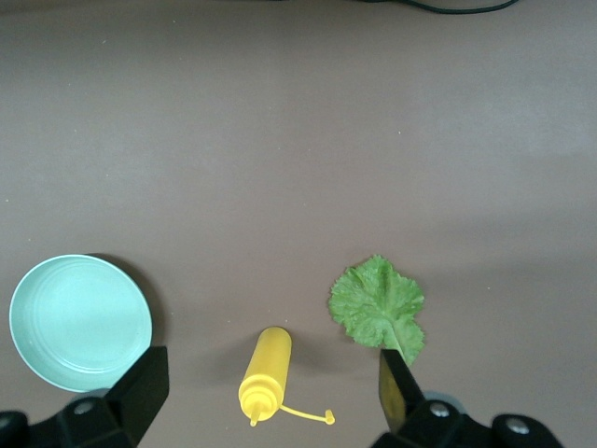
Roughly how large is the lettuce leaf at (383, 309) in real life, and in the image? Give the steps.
Real span ~ 14.6 cm
Opposite edges: (340, 277), (424, 341)
Span in pixels = sqrt((424 - 340)**2 + (341 - 277)**2) = 106 px
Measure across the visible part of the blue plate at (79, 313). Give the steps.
Real span ~ 19.2 cm
Opposite edges: (32, 369), (122, 272)
Span in pixels = sqrt((122 - 32)**2 + (369 - 272)**2) = 132 px
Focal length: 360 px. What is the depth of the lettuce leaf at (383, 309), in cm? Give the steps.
Depth = focal length * real span / span in pixels = 360 * 14.6 / 106 = 49.6 cm
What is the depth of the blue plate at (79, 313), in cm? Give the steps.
Depth = focal length * real span / span in pixels = 360 * 19.2 / 132 = 52.4 cm
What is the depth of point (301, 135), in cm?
47.7
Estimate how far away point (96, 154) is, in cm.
48.9
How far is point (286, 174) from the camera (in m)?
0.48
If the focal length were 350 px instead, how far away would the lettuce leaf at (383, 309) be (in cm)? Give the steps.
Depth = focal length * real span / span in pixels = 350 * 14.6 / 106 = 48.2 cm
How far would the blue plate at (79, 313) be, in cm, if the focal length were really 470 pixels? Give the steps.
Depth = focal length * real span / span in pixels = 470 * 19.2 / 132 = 68.4 cm
